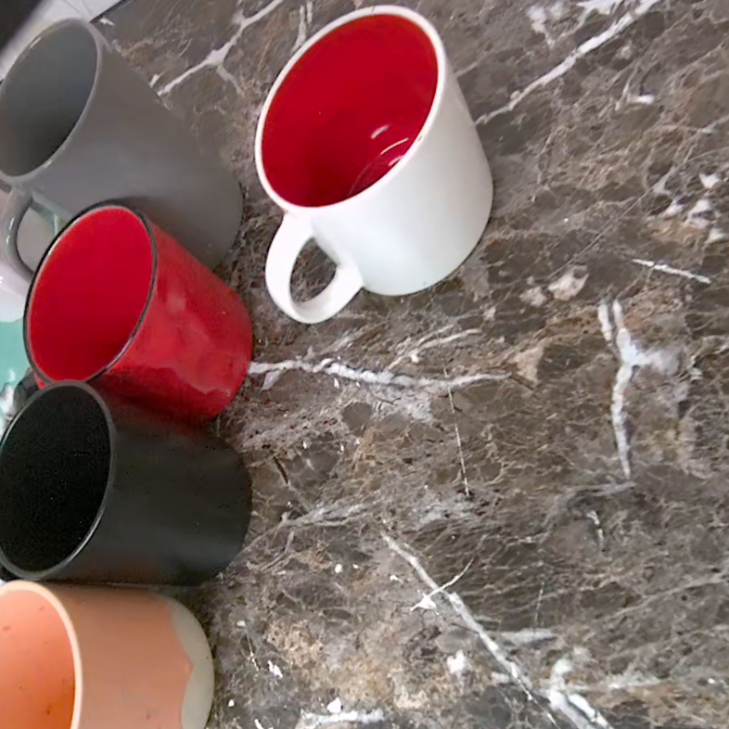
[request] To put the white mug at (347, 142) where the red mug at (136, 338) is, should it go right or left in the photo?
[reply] left
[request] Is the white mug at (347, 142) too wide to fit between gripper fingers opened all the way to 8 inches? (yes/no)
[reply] no
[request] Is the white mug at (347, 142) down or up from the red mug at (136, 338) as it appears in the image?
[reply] up
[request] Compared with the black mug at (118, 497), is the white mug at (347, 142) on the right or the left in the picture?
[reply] right
